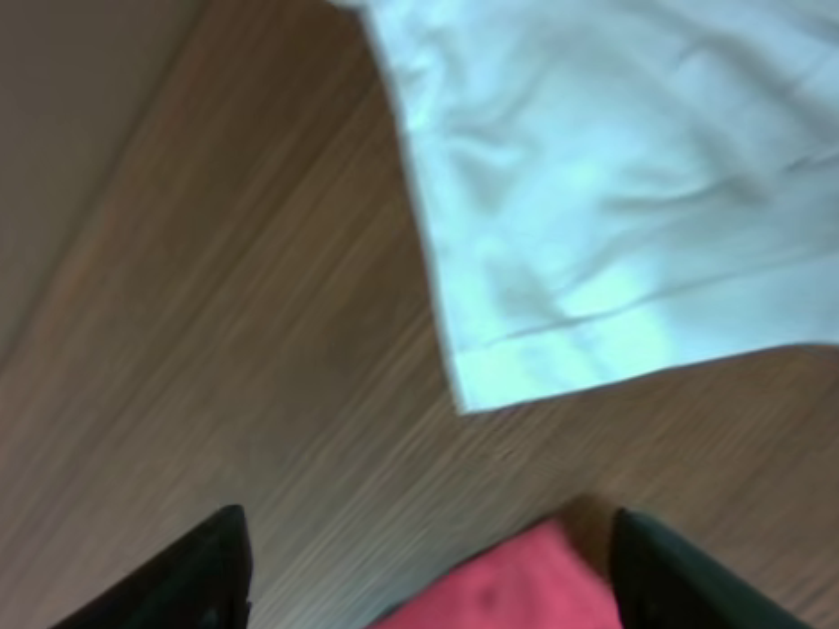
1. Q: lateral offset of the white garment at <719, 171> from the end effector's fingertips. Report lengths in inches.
Right: 3.3 in
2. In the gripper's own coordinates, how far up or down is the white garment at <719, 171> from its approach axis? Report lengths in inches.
Up: 1.6 in
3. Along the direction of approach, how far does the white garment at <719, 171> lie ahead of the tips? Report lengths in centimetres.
10.7 cm
